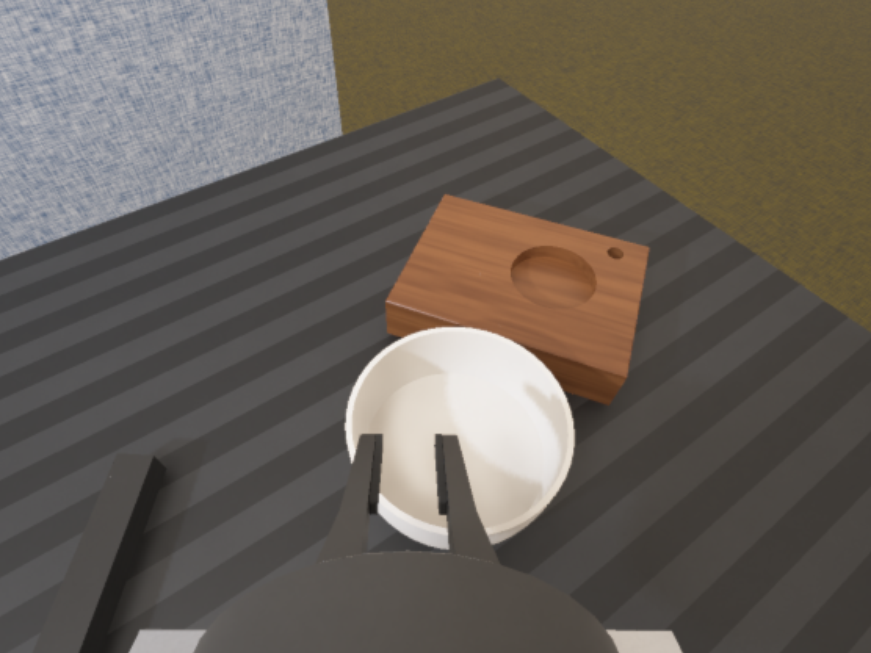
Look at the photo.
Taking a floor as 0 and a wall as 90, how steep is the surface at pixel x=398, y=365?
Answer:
~86 degrees.
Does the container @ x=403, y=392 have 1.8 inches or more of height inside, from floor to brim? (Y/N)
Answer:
N.
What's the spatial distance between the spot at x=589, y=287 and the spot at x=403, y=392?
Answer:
~4.0 inches.
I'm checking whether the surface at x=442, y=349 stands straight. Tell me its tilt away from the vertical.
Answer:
~4 degrees.
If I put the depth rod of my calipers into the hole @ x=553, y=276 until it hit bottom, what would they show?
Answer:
~0.3 inches.
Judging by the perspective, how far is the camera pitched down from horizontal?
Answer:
~53 degrees.
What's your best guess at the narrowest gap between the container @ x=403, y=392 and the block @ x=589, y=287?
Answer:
~0.3 inches.
